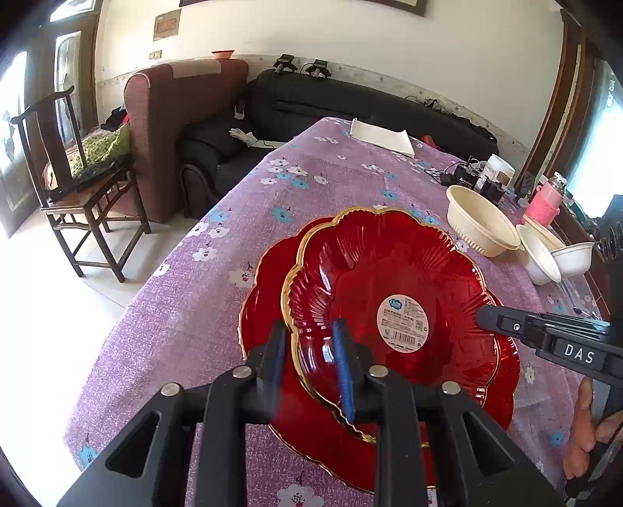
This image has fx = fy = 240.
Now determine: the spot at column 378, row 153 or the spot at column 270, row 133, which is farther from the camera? the spot at column 270, row 133
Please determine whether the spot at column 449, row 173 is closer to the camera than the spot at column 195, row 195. yes
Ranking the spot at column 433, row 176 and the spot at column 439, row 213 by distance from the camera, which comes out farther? the spot at column 433, row 176
